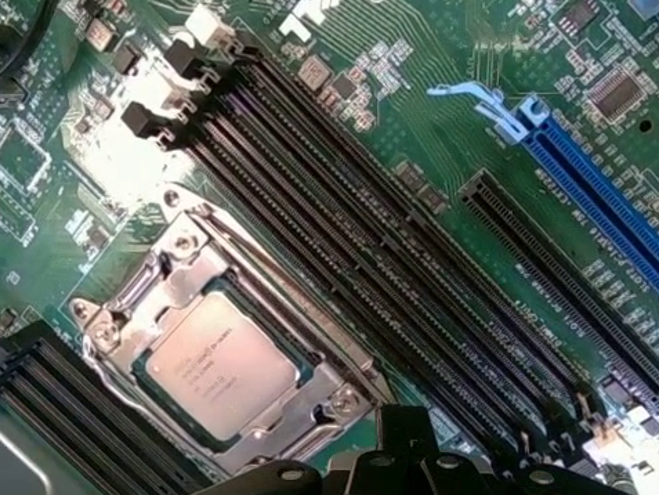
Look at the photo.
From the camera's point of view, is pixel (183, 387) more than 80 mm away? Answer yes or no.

Yes.

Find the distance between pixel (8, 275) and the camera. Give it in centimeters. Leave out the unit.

19.7

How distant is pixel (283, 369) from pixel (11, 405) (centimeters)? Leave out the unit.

11.5

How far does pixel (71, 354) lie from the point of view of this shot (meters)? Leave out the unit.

0.198

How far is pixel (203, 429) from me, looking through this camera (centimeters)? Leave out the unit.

18.6

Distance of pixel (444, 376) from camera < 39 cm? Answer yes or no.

Yes.

